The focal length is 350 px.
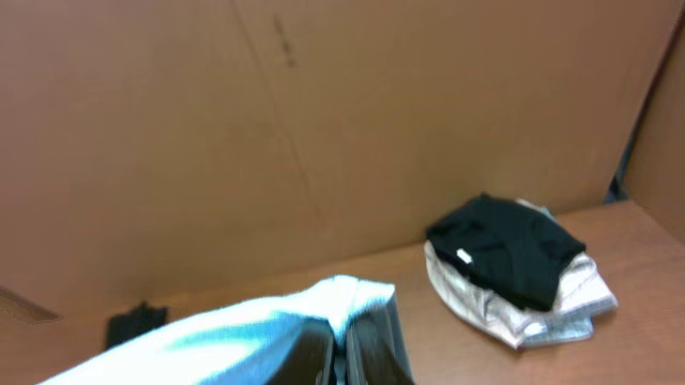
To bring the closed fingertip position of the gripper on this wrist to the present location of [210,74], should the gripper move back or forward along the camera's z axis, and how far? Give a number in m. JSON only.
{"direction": "forward", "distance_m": 0.434}

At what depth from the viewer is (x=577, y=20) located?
53.0 centimetres

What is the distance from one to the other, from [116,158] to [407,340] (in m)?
0.638

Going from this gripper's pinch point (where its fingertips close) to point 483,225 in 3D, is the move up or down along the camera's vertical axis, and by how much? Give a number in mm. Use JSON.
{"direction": "down", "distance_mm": 30}

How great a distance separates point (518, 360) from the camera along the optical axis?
0.593 m

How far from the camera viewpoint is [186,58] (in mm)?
508

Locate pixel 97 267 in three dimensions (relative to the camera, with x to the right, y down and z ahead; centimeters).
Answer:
(-58.1, 18.5, 82.7)

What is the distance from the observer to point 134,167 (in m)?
0.632

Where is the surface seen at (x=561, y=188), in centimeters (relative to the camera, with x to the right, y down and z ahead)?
(49.5, -0.5, 76.9)

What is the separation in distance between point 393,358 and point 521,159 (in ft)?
2.431

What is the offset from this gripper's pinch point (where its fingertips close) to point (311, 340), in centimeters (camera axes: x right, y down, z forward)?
(-0.5, -0.5, -2.7)

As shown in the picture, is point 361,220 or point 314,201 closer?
point 314,201

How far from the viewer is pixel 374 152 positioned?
0.658m

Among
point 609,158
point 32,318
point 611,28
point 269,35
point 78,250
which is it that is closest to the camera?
point 269,35

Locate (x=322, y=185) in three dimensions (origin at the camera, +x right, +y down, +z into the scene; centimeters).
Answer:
(-3.4, -1.1, 70.3)

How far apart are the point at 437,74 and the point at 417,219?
34.6cm

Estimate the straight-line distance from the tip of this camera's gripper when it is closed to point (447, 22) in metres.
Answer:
0.531

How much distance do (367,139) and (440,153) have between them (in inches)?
5.91

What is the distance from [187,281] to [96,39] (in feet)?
1.997

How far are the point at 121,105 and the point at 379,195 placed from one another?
1.613 ft

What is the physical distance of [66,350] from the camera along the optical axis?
0.894 meters

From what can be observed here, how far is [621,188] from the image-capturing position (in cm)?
79.7

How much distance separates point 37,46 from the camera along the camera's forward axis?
478 millimetres

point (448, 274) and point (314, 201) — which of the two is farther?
point (314, 201)

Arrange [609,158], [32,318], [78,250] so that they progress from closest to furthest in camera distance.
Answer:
[609,158] → [78,250] → [32,318]

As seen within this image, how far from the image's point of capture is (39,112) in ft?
1.786

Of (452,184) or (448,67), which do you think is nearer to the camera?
(448,67)
